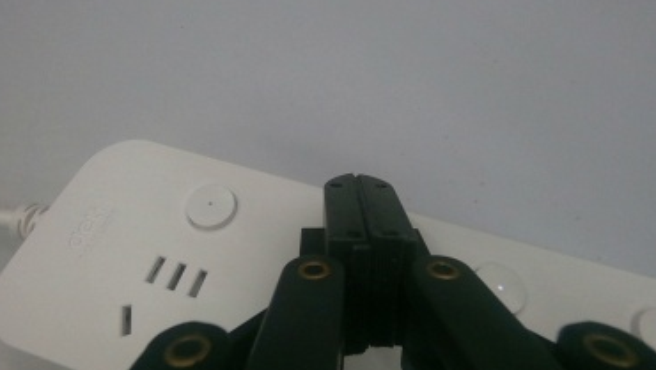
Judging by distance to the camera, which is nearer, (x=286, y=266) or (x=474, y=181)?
(x=286, y=266)

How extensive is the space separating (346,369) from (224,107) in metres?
0.131

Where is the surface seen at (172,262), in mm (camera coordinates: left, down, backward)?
(42, 21, -104)

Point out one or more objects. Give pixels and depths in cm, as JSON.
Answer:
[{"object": "power strip", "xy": [114, 255], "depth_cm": 10.4}, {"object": "round button", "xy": [210, 206], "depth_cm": 11.2}]

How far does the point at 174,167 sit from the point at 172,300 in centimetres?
4.2

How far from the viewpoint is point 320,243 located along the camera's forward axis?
0.084m

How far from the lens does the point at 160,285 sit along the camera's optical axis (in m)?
0.100

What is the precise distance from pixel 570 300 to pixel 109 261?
0.125 m

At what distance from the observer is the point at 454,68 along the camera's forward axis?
19.6cm

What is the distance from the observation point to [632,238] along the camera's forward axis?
0.151 meters

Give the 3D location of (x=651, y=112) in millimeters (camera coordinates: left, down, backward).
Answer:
(-152, -34, -186)

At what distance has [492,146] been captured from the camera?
17.1 centimetres

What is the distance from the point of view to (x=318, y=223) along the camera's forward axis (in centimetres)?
11.1

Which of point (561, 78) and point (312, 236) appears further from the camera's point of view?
point (561, 78)

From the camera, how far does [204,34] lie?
201 mm

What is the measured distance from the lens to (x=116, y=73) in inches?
7.19

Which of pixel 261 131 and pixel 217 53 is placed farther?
pixel 217 53

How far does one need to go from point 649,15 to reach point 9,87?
0.343 metres
